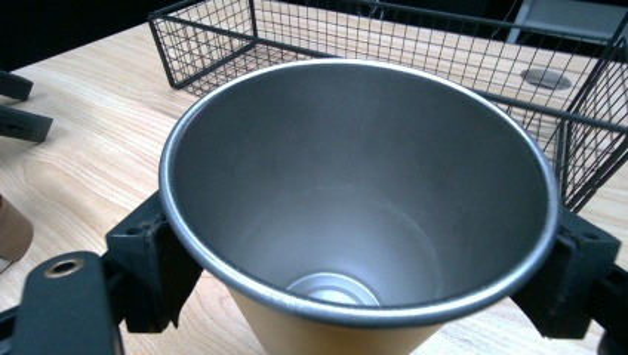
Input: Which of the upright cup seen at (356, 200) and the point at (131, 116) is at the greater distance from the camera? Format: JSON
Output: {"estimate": "point at (131, 116)"}
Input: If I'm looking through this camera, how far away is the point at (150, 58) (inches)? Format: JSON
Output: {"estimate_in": 16.2}
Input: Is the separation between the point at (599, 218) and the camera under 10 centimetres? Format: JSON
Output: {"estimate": false}
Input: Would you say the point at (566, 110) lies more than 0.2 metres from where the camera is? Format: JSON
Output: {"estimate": true}
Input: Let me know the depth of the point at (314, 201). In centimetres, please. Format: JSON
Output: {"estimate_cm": 13.1}
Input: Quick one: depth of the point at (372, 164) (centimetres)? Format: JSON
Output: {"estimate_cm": 11.8}
